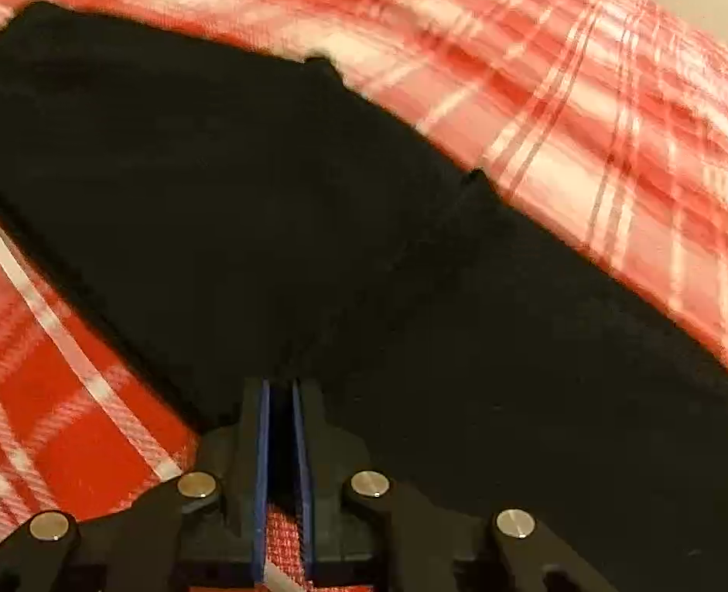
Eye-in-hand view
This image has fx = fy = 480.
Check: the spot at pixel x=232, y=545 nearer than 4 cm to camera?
No

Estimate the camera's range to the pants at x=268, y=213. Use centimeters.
Roughly 17.8 cm

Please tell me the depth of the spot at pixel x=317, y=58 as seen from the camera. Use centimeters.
Roughly 23.5 cm

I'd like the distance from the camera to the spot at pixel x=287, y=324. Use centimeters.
Roughly 15.5 cm

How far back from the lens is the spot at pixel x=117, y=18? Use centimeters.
Roughly 24.5 cm

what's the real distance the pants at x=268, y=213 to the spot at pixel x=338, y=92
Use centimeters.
Roughly 7.9 cm

